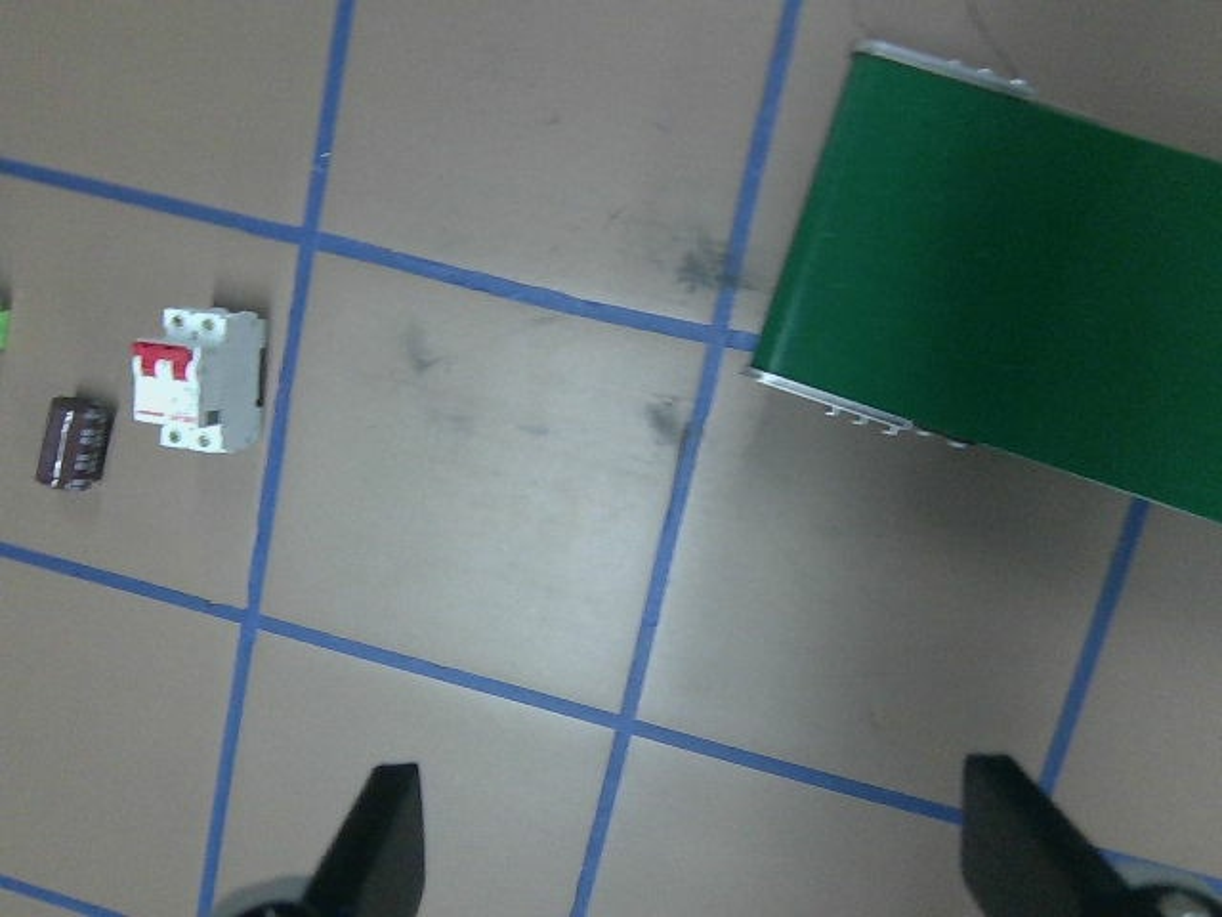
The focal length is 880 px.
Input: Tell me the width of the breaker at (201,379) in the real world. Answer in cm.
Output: 7 centimeters
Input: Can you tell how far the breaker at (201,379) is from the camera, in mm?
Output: 473 millimeters
